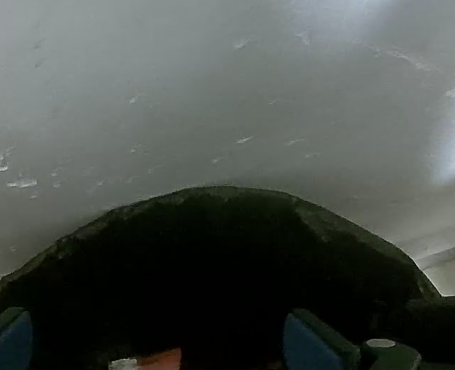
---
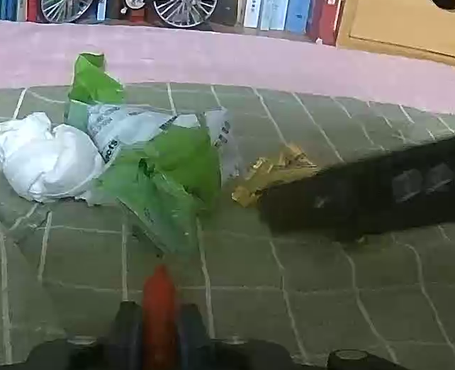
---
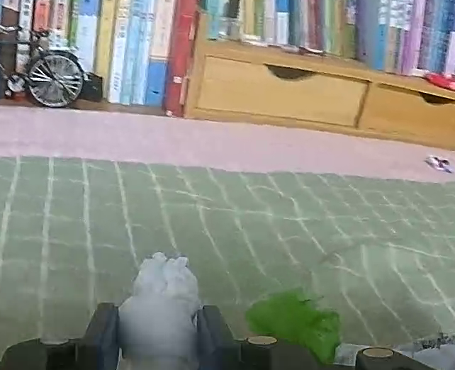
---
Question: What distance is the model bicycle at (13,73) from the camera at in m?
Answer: ~0.567 meters.

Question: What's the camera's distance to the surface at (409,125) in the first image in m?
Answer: ~0.302 meters.

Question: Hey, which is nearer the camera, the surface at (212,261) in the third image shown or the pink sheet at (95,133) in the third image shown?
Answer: The surface at (212,261) in the third image shown.

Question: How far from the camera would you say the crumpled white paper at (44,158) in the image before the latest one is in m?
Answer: ~0.199 meters.

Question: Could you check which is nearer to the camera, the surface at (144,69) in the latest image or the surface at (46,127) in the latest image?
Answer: The surface at (46,127) in the latest image.

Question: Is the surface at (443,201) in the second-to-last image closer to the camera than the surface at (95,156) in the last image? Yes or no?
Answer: Yes.

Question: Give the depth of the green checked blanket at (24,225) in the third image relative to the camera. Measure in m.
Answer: ~0.351 meters.

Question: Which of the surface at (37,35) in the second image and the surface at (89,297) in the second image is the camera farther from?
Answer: The surface at (37,35) in the second image.

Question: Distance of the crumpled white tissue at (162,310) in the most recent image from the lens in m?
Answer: ~0.132 meters.

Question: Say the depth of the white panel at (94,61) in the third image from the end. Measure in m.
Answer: ~0.175 meters.

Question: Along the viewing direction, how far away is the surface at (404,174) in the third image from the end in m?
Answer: ~0.370 meters.

